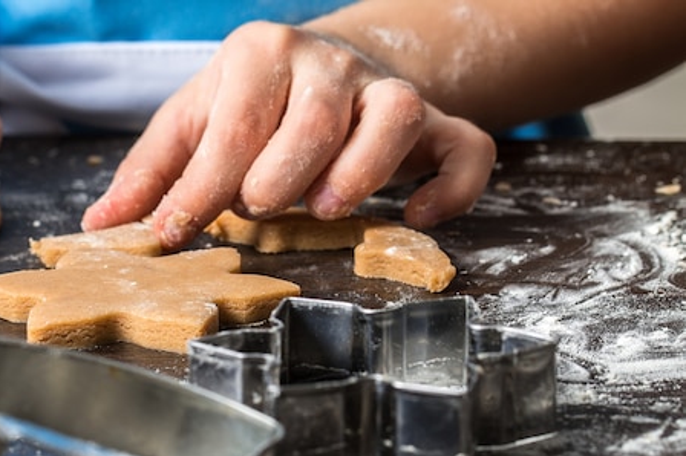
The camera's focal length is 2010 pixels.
camera-to-metal cookie cutter at (x=385, y=386) distance ... 40 cm.
far object the surface at (x=202, y=449) vs the surface at (x=666, y=208) ... The surface at (x=666, y=208).
distance between the metal cookie cutter at (x=385, y=386) and the surface at (x=202, y=449) ... 4 cm.
the surface at (x=516, y=398) range from camera ... 41 cm.
depth of the surface at (x=552, y=447) ... 41 cm.
range the surface at (x=516, y=398) to the surface at (x=666, y=208) ... 19 cm.
